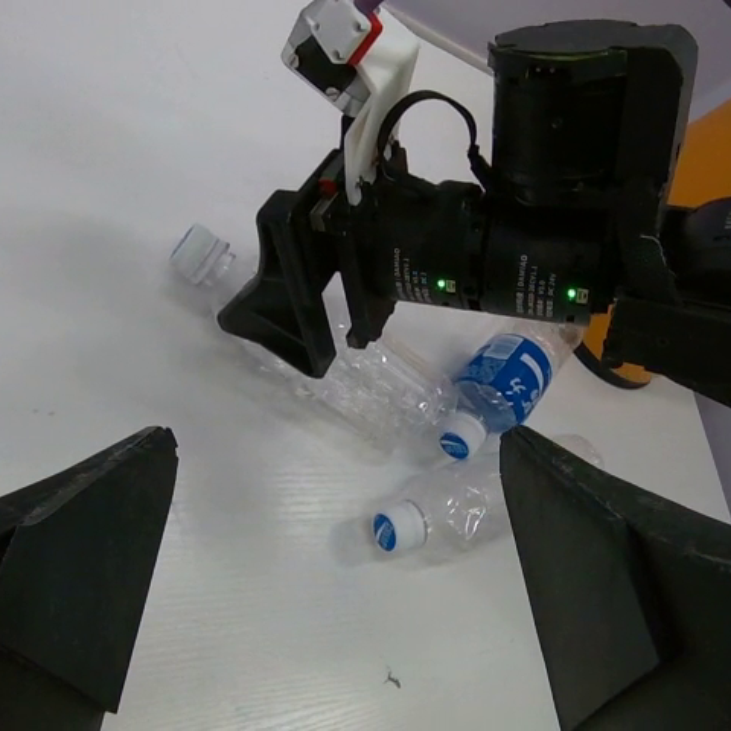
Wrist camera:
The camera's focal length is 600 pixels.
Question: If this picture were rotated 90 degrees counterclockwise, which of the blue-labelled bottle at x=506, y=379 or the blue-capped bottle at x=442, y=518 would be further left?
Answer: the blue-labelled bottle

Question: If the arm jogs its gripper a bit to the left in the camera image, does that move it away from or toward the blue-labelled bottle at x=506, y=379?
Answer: away from

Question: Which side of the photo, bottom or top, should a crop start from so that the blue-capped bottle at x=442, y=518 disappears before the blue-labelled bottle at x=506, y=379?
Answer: bottom

